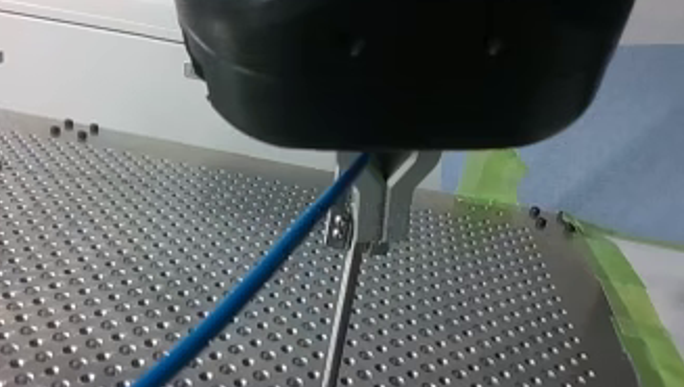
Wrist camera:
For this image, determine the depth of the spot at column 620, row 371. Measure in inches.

Looks like 17.2 in.

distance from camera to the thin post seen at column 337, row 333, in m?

Maybe 0.326 m.

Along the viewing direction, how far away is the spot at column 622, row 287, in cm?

About 56.2 cm from the camera.

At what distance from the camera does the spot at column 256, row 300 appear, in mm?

It's roughly 443 mm from the lens.

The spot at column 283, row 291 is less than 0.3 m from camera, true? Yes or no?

No

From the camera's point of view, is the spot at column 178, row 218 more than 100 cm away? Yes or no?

No

